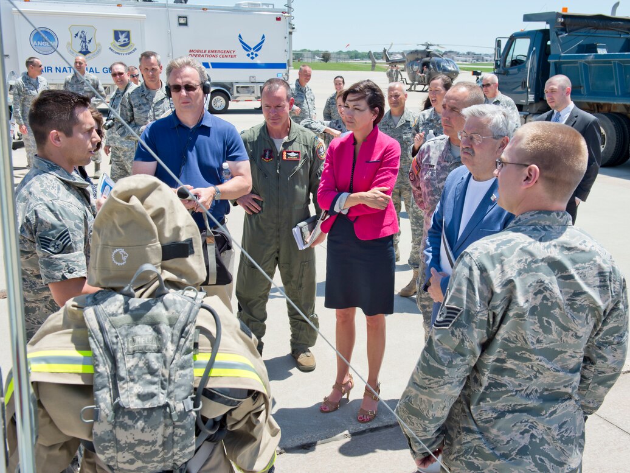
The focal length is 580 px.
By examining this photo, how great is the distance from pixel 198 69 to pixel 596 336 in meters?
2.56

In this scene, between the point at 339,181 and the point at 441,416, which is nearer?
the point at 441,416

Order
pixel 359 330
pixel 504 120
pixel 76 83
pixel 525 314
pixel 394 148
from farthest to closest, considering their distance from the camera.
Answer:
1. pixel 76 83
2. pixel 359 330
3. pixel 394 148
4. pixel 504 120
5. pixel 525 314

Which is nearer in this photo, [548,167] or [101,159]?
[548,167]

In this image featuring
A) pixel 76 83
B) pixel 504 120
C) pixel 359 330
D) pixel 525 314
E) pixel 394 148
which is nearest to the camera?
pixel 525 314

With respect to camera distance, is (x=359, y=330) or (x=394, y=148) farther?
(x=359, y=330)

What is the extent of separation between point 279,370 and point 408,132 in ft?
11.2

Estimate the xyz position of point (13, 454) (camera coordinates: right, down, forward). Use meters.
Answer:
(-0.89, 0.65, 1.72)

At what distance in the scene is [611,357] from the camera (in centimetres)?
178

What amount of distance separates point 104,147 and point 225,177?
4.71 meters

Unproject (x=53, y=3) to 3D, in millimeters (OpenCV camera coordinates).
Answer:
(-7630, -6789, 16847)

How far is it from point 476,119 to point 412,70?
2916cm

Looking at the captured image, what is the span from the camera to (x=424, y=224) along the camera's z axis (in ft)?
11.5

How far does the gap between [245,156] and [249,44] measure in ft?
55.3

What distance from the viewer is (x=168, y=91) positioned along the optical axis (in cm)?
345

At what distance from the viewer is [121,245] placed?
164cm

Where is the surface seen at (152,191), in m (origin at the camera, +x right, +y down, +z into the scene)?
(-0.47, -0.13, 1.69)

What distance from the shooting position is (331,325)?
4.77m

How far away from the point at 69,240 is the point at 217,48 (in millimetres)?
17758

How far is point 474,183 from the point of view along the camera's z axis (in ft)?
8.54

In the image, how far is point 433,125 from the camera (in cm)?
566

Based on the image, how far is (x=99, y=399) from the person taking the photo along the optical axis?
5.04 ft

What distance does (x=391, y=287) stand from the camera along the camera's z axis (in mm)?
3376
